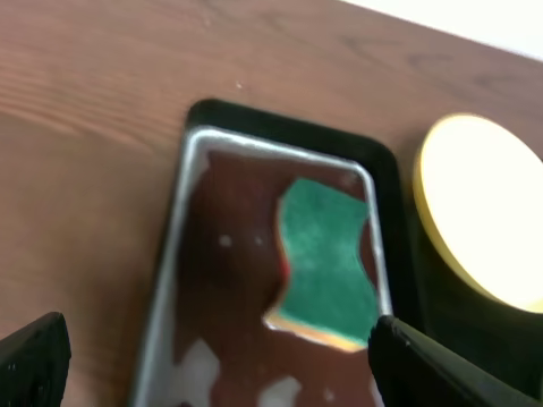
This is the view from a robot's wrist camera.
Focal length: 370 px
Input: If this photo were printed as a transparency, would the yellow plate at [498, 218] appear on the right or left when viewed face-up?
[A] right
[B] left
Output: [A] right
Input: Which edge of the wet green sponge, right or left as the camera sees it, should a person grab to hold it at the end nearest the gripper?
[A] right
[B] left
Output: [B] left
